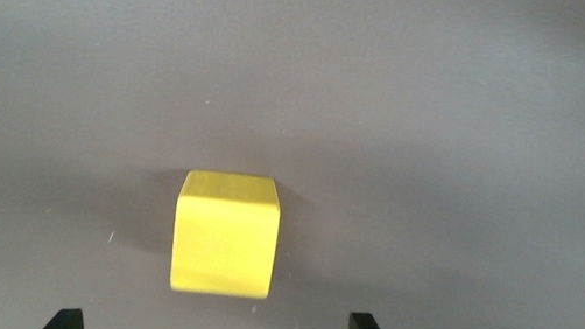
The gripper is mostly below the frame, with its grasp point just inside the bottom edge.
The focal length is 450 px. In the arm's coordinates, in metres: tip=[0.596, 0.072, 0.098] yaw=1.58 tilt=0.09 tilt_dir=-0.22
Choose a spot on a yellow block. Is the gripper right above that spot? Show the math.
Yellow block: at (227, 216)
Spot straight below the gripper: (228, 257)
Gap right in the image: about 0.000 m
Gap up in the image: about 0.021 m
Image right, in the arm's axes = (cos(yaw), sin(yaw)) = (cos(1.58), sin(1.58)) = (-0.009, 1.000)
Image up, in the arm's axes = (-sin(yaw), cos(yaw)) = (-1.000, -0.009)
Move = gap right * image right + gap up * image up = 0.000 * (-0.009, 1.000) + 0.021 * (-1.000, -0.009) = (-0.021, 0.000) m
Goal = tip + move = (0.596, 0.072) + (-0.021, 0.000) = (0.575, 0.072) m
Distance to move = sqrt((-0.021)^2 + 0.000^2) = 0.021 m
Lined up (within 0.02 m)? 0.021 >= 0.02, so no
